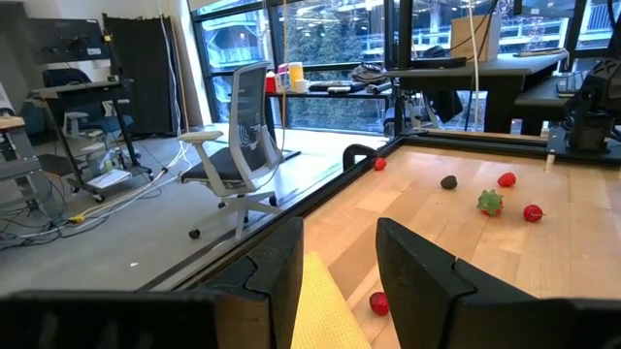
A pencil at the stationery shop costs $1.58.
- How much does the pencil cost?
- $1.58
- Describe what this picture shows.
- A dark two-fingered gripper reaches over a light wooden table with small red items scattered on it, in an office with desks, cables, seating and large windows.
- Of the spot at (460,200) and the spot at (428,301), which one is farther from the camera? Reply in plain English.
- The spot at (460,200) is the farther one.
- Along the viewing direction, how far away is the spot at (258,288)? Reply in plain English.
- 0.060 metres from the camera.
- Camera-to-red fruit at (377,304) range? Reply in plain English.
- About 0.310 metres from the camera.
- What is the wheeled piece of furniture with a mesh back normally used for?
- It is normally used for sitting on, usually while working at a desk.
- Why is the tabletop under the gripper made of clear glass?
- It isn't clear glass; the tabletop has a light wood look.
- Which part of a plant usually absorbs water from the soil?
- The roots usually absorb water from the soil.
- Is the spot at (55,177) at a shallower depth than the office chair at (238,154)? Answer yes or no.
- no
